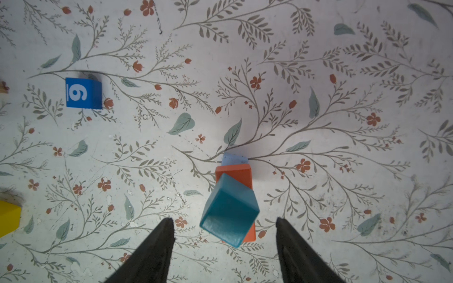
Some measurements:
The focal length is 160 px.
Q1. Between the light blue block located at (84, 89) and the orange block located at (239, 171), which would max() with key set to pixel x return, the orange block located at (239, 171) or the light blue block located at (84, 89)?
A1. the orange block

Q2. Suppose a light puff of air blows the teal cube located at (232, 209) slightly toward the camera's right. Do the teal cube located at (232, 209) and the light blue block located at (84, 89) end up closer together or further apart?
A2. further apart

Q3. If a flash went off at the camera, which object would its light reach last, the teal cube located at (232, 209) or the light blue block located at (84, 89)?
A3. the light blue block

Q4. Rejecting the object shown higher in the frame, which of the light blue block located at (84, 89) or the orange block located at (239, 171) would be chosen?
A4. the orange block

